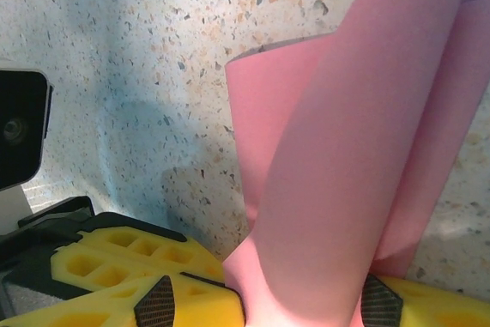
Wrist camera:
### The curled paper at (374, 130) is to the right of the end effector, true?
Yes

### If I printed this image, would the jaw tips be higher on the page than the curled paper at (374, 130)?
No

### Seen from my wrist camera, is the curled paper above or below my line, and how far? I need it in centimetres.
up by 4.8

